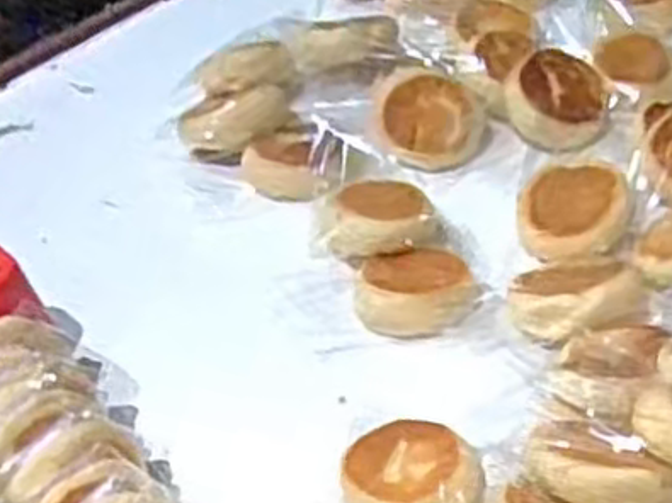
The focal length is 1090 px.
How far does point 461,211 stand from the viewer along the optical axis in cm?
98.6

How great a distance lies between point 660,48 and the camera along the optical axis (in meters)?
1.063

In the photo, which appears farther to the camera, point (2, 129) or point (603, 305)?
point (2, 129)

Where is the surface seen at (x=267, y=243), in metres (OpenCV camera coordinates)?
(-0.059, -0.006, 0.974)

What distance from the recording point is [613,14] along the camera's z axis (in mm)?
1141

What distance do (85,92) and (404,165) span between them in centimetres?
35.8

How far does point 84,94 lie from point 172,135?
13.2 centimetres

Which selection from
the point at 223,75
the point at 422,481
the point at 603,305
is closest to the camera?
the point at 422,481

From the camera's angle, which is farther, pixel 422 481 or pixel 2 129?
pixel 2 129

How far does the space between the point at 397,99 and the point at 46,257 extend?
0.349 metres

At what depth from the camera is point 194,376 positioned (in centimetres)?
88.4

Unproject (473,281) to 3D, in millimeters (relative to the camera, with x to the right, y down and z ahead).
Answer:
(114, 24, 890)

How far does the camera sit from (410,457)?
0.750m

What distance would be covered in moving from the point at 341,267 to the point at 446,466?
0.822ft

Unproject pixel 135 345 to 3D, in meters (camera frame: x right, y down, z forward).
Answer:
(-0.164, 0.079, 0.915)

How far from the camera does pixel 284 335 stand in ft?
2.959

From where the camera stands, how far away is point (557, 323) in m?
0.817

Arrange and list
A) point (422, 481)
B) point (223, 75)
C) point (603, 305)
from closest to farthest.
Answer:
point (422, 481), point (603, 305), point (223, 75)

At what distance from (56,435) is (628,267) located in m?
0.441

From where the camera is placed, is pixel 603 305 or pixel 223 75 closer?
pixel 603 305

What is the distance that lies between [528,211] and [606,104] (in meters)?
0.173

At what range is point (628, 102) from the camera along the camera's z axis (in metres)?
1.039

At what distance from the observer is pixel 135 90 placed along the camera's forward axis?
45.45 inches
